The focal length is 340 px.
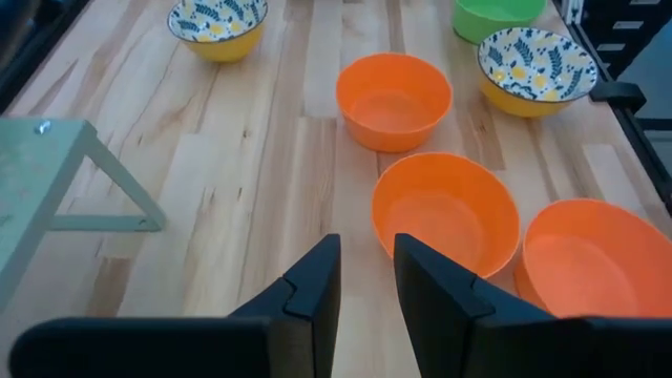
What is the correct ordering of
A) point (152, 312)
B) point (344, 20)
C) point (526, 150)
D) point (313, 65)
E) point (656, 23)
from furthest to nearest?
point (656, 23) > point (344, 20) > point (313, 65) > point (526, 150) > point (152, 312)

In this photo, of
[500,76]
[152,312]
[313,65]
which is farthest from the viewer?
[313,65]

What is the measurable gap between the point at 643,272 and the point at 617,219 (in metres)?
0.044

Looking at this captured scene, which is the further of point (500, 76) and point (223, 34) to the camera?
point (223, 34)

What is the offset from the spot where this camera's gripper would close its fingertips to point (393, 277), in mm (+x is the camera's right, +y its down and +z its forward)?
(37, 54, 183)

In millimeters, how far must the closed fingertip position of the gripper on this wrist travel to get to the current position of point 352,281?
190

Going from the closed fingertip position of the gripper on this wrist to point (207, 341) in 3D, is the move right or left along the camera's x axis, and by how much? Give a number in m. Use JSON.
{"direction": "left", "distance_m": 0.024}

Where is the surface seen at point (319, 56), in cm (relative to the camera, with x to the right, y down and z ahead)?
(-2.5, -18.1, 45.1)

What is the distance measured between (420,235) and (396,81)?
0.626 ft

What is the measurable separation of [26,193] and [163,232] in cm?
14.1

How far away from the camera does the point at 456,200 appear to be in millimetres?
324

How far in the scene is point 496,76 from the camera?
0.401 meters

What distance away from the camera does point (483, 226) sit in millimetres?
305

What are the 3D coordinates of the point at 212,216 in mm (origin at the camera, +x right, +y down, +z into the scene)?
(-121, 23, 326)

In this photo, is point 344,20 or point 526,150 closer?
point 526,150

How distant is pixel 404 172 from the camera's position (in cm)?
30.9

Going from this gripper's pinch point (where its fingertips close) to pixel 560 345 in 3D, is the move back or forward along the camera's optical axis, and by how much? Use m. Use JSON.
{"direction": "back", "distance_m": 0.071}

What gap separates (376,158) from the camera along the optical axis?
360 mm

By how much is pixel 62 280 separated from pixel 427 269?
0.345 m

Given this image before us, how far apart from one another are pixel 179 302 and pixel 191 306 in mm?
11

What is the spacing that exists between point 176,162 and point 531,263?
0.359m

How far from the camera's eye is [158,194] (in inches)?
13.42

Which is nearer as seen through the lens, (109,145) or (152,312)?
(152,312)

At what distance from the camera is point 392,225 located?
31.3 centimetres

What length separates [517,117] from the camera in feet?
1.275

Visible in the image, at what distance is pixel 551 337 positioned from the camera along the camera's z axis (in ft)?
0.129

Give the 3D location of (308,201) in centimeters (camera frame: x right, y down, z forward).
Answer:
(-3.0, 0.8, 33.3)
